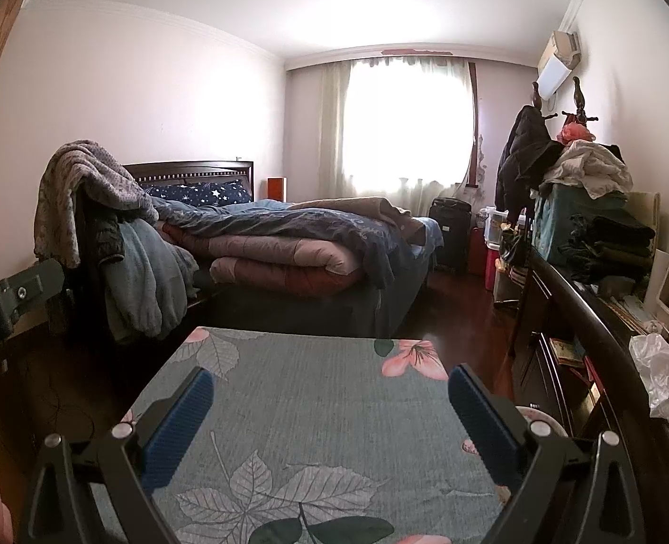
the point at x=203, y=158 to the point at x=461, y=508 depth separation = 230.2 centimetres
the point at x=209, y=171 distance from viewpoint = 261.9 centimetres
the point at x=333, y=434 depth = 38.7 centimetres
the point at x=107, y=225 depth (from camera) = 64.9 centimetres
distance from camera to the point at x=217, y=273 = 101.3 centimetres
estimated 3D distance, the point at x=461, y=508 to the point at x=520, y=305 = 140.6 centimetres
